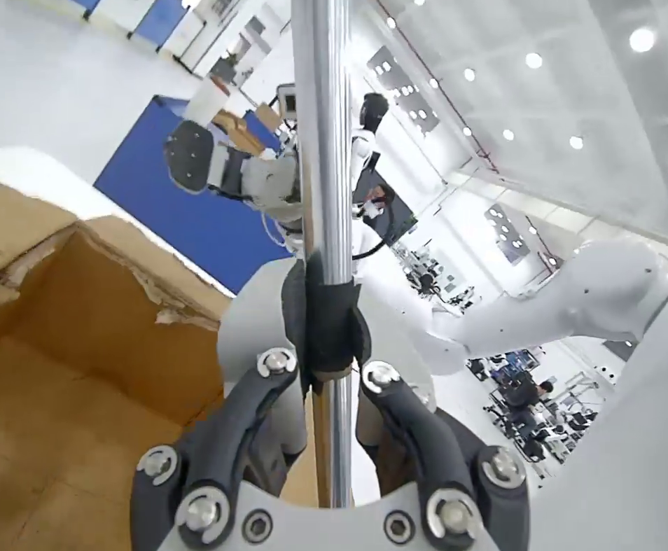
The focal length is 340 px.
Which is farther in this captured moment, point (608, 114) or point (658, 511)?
point (608, 114)

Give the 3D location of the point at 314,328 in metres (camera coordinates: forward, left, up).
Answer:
(0.131, 0.008, -0.021)

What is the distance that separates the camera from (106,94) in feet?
10.00

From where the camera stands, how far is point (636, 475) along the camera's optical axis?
278 mm

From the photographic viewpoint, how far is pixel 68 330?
33.0 cm

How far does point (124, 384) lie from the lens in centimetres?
36.6

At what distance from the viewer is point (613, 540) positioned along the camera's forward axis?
26.6 centimetres

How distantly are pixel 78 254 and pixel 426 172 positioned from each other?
7.72 metres

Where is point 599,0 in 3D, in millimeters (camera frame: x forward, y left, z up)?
(3699, -3049, 3171)

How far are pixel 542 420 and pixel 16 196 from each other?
725.6 centimetres

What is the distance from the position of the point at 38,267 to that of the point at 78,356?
128mm

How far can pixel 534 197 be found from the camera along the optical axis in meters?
6.98

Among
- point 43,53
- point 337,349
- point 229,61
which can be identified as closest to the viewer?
point 337,349

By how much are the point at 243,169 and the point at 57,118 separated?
2618mm

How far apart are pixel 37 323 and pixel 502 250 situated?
7.98 meters

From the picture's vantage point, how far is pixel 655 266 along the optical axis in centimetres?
39.1

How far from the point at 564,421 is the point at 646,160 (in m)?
4.42

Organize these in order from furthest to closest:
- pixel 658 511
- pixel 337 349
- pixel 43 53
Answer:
pixel 43 53
pixel 658 511
pixel 337 349

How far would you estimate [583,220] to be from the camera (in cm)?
629.7

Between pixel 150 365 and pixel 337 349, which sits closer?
pixel 337 349

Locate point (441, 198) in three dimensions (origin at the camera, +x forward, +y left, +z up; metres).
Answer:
(7.377, -2.332, 1.667)

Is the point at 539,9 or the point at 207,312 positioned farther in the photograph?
the point at 539,9

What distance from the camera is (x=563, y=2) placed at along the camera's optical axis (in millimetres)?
4040
